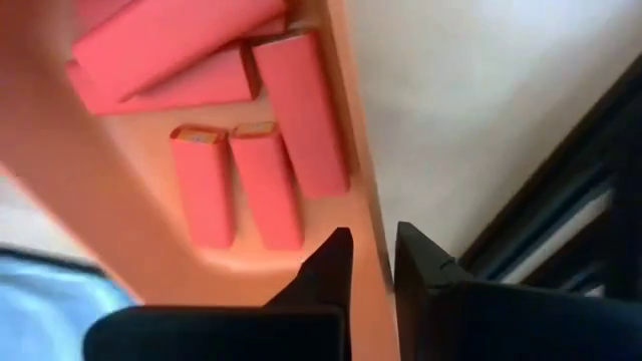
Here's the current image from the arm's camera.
(1) Work out whether the orange tray or the red block at (x=288, y=61) is the more distant one.
Solution: The orange tray.
(2) need width of the red block at (x=288, y=61)
Solution: 0.9 inches.
(3) The red block at (x=288, y=61): how long?
Solution: 2.8 inches.
(4) What's the 3D distance the red block at (x=288, y=61) to the orange tray at (x=90, y=163)?
Solution: 4.4 inches.
